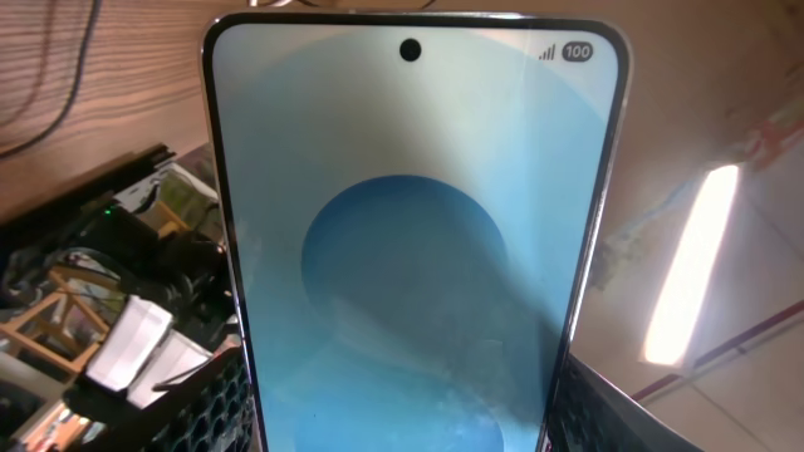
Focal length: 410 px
the phone seen at column 415, row 127 offset left or right: 0.3 cm to the right
gripper-frame up/down to the phone seen at column 415, row 127: 5.7 cm up
